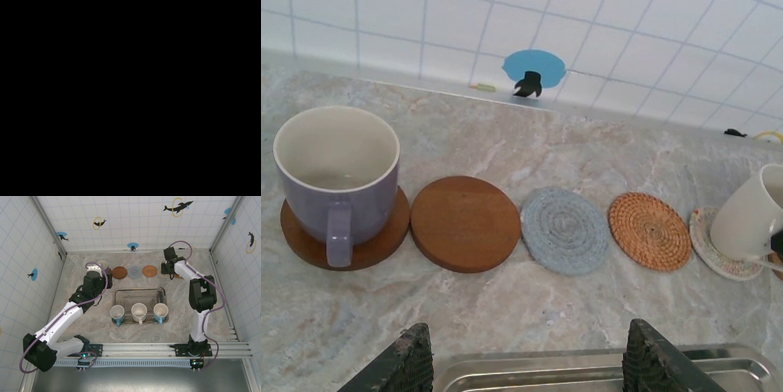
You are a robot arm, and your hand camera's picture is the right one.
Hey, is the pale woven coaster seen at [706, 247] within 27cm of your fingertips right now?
no
